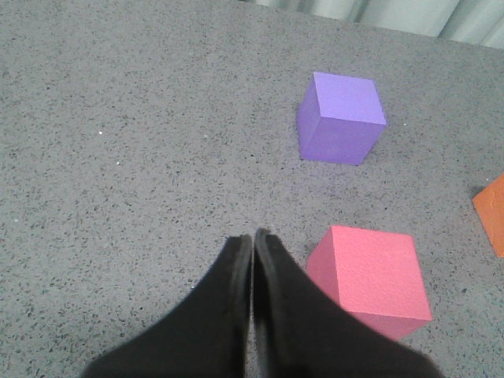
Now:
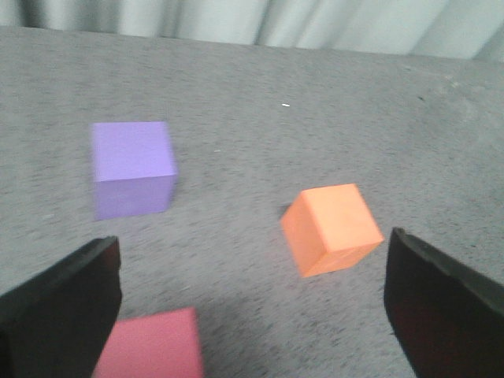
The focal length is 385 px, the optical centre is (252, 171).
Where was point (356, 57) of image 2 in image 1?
out of view
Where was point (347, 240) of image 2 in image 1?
out of view
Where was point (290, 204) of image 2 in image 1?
[482, 186]
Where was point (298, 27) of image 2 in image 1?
[489, 25]
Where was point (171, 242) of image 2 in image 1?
[365, 193]
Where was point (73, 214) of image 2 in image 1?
[282, 150]
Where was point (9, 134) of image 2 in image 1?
[232, 80]
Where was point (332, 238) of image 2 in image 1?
out of view
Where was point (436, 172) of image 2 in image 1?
out of view
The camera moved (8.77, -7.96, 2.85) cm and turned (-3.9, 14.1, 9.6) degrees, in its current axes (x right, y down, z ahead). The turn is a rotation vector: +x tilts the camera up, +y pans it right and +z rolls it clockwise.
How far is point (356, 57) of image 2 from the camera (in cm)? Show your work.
Match in image 1: out of view, so can't triangulate
Depth ≈ 64.0 cm
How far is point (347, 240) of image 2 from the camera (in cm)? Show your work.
Match in image 1: out of view, so can't triangulate
Depth ≈ 33.1 cm
